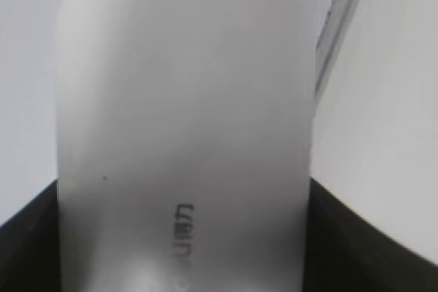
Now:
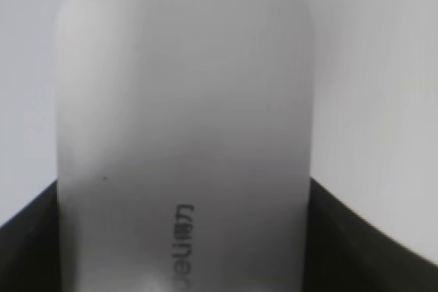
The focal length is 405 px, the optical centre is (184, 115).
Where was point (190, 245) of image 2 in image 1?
moved
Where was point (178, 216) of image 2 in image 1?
moved
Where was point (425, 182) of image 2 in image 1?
hidden
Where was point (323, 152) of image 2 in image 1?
hidden
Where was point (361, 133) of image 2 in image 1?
hidden
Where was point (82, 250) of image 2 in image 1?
moved
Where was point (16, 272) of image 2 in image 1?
on the gripper
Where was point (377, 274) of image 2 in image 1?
on the gripper
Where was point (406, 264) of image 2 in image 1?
on the gripper
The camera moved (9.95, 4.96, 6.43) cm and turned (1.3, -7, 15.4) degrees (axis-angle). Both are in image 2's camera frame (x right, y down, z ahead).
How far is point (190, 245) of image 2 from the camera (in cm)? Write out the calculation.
In image 1: it moved, so can't triangulate
Estimated depth ≈ 9.3 cm
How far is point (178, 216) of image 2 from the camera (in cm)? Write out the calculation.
In image 1: it moved, so can't triangulate
Estimated depth ≈ 9.2 cm
